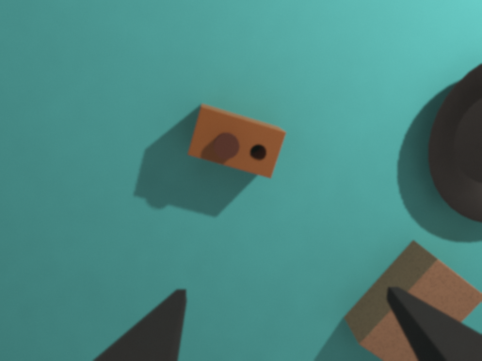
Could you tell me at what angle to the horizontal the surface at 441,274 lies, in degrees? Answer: 0°
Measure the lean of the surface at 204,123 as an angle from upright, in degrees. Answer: 90°
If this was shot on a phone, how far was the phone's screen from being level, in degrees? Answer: 15°
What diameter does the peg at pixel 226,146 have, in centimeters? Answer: 2 cm
